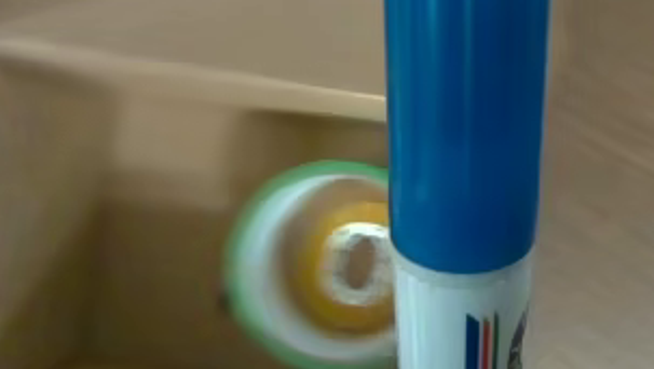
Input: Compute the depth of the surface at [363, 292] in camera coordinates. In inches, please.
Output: 13.2 inches
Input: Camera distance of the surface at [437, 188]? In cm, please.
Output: 6.5 centimetres
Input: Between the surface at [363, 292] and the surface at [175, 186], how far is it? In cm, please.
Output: 10.4 centimetres
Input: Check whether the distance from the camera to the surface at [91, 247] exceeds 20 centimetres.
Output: yes
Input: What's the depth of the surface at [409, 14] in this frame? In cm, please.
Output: 6.1 centimetres
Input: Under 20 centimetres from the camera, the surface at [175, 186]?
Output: no
